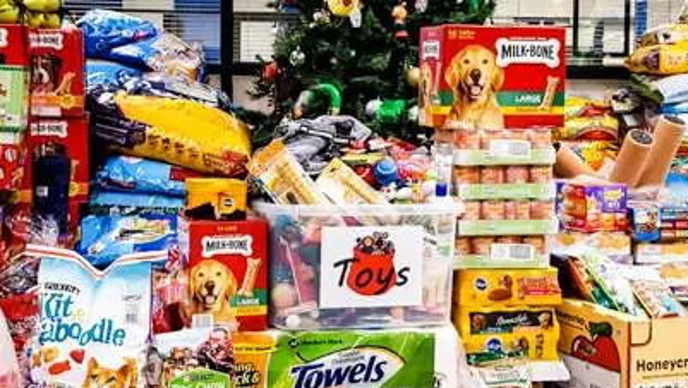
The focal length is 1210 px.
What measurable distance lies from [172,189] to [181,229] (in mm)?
533

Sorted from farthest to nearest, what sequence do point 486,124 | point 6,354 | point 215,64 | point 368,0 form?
point 215,64 > point 368,0 > point 486,124 > point 6,354

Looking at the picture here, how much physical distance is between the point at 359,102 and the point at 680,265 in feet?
4.70

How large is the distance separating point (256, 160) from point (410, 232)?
0.64 metres

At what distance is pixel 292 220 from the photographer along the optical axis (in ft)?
12.4

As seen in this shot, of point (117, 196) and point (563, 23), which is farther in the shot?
point (563, 23)

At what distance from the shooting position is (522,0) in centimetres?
613

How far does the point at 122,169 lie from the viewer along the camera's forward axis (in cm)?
436

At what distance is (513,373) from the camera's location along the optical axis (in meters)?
3.86

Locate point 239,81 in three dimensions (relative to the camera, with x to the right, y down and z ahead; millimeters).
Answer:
(-524, -564, 6062)

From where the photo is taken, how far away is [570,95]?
20.2 feet

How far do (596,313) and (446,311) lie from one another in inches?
21.3

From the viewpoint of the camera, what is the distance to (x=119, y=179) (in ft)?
14.3

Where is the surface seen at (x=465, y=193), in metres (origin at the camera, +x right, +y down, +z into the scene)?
(0.39, 0.00, 3.92)

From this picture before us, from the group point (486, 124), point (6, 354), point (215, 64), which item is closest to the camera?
point (6, 354)

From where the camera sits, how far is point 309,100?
5.01 meters

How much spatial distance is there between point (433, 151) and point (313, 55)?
3.51ft

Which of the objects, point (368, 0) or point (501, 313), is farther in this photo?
point (368, 0)

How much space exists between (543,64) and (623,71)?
7.20 ft

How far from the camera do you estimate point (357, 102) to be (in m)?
5.01

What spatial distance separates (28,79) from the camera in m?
4.04

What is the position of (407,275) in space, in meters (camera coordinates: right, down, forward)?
(0.20, 0.25, 3.77)

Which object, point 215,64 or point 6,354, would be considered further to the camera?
point 215,64
